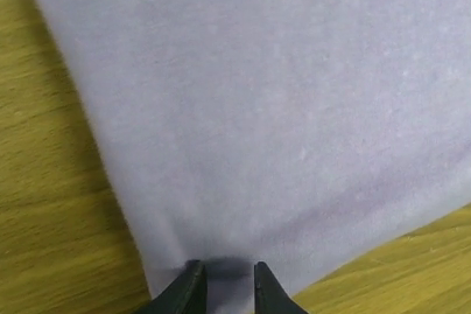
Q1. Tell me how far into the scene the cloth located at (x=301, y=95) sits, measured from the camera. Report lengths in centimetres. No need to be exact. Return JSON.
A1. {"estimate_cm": 14}

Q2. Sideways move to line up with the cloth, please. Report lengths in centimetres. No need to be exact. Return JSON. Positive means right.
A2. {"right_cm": 2}

